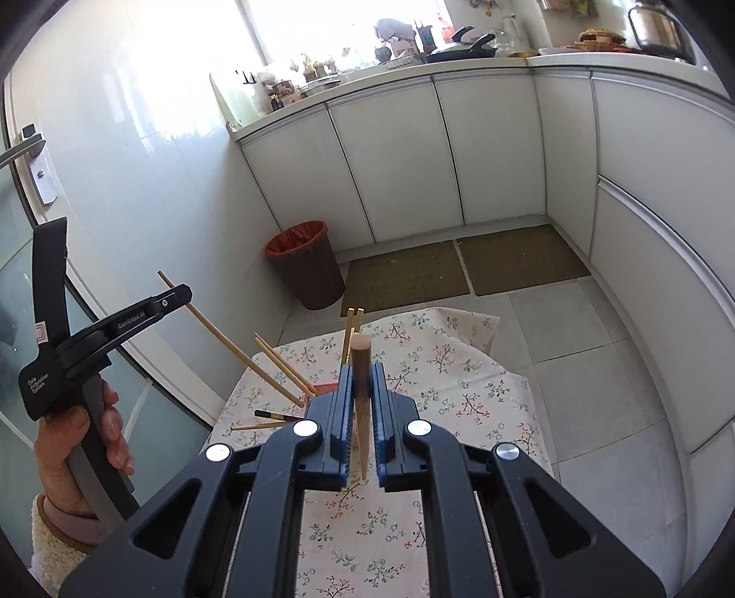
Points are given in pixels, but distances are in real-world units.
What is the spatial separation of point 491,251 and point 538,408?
27.95 inches

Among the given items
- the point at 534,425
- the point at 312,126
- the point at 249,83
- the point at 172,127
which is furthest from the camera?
the point at 249,83

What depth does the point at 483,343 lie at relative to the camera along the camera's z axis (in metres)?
0.602

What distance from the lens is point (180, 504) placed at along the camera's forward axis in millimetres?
43

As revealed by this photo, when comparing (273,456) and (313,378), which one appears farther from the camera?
(313,378)

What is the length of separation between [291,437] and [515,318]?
906 mm

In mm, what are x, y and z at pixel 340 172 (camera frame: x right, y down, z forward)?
(-88, -523, 1039)

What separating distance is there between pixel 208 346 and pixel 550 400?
95.5 centimetres

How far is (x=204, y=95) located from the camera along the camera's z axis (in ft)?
2.411

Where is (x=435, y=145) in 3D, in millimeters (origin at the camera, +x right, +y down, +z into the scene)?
(274, -600, 925)

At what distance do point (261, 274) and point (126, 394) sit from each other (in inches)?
29.55

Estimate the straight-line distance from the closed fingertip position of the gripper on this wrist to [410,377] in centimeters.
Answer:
38.4

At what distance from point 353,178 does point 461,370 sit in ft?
2.884

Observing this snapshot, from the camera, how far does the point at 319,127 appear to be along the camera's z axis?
3.007 feet

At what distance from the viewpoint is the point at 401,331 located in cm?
56.5

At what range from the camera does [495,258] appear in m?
1.054

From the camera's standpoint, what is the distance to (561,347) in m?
0.676

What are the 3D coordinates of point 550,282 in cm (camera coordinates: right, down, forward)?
(68.1, -8.0, 86.6)

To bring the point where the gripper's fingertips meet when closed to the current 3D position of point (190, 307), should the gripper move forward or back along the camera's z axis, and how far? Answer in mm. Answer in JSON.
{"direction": "forward", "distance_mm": 99}

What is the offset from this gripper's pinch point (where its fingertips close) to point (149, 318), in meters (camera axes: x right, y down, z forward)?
(-0.147, -0.027, 0.025)

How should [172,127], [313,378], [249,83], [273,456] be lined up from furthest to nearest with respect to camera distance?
[249,83] > [172,127] > [313,378] > [273,456]

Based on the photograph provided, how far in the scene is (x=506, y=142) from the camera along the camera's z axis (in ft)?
2.844

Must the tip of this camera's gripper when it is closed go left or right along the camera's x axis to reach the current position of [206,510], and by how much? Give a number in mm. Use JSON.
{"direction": "left", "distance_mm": 34}

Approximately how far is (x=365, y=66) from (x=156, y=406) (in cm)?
171.9

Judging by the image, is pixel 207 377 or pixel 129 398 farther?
pixel 207 377

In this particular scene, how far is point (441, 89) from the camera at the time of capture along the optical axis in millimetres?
772

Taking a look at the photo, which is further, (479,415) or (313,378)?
(313,378)
